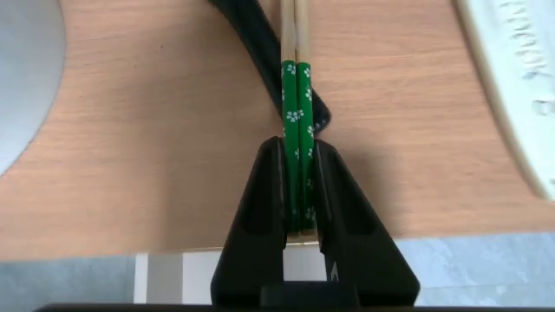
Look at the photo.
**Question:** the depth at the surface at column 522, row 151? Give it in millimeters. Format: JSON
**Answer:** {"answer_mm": 146}

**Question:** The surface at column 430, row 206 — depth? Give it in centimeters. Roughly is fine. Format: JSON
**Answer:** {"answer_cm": 15}

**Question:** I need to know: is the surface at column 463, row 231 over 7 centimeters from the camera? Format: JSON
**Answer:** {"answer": true}

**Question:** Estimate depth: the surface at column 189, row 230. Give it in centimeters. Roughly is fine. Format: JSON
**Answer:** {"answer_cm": 15}

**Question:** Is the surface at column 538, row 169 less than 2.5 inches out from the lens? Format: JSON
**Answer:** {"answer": false}

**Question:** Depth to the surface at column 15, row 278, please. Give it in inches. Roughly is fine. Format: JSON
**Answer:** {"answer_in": 35}

